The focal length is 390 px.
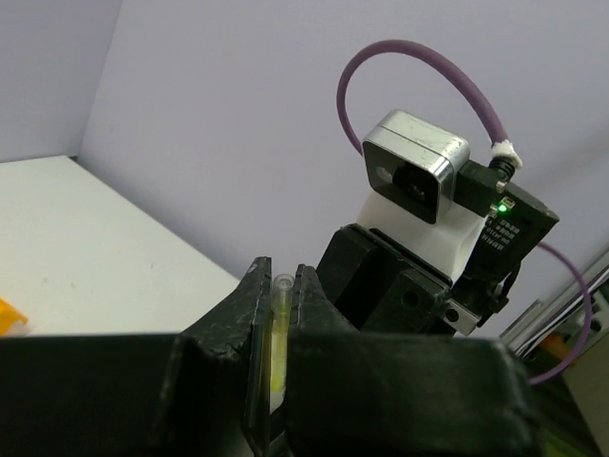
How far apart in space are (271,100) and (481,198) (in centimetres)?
63.4

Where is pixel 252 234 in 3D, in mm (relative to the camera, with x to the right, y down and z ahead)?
(-110, 14, 829)

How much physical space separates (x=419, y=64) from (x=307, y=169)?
267 millimetres

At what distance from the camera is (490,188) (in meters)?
0.155

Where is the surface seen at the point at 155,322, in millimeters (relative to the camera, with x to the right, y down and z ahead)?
(-235, 148, 610)

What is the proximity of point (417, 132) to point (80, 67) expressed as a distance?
0.848 m

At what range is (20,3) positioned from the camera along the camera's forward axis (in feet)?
2.018

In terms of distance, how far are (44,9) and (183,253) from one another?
1.589 ft

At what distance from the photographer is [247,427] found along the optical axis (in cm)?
6.5

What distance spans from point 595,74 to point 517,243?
1.699ft

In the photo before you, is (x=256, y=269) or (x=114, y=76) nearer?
(x=256, y=269)

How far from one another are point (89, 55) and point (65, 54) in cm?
5.6

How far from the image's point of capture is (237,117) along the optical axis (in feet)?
2.518

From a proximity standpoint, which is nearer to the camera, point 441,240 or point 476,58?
point 441,240

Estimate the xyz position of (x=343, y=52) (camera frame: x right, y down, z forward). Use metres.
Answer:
(0.067, -0.305, 0.673)

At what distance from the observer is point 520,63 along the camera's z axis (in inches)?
23.37

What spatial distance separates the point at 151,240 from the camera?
2.506 ft

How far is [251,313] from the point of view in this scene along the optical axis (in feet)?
0.309

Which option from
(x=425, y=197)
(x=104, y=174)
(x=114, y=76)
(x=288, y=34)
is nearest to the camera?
(x=425, y=197)

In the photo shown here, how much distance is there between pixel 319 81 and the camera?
0.700 metres

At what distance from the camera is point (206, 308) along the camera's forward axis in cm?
69.2

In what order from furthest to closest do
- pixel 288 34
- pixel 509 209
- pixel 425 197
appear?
pixel 288 34
pixel 509 209
pixel 425 197

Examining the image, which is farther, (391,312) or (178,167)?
(178,167)
